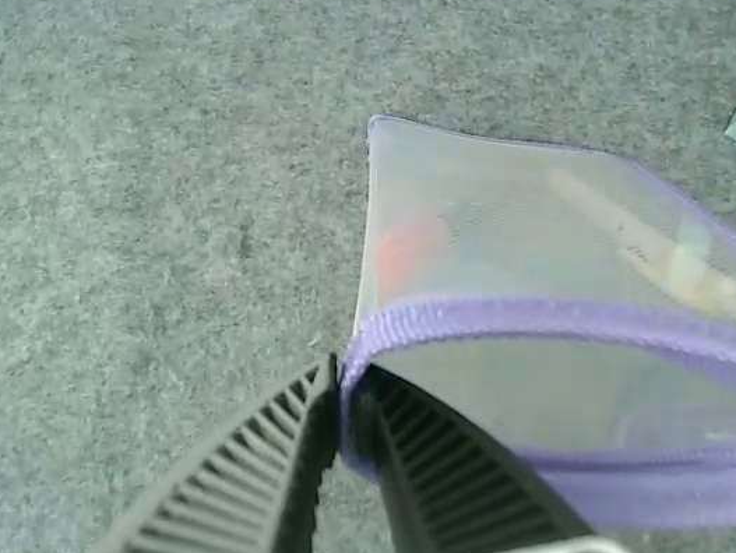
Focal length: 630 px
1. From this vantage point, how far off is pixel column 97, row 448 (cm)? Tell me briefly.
Around 27.6 centimeters.
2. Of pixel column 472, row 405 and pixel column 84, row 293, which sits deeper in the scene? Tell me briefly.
Farther: pixel column 84, row 293
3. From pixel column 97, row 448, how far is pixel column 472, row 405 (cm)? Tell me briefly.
Looks like 16.1 centimeters.
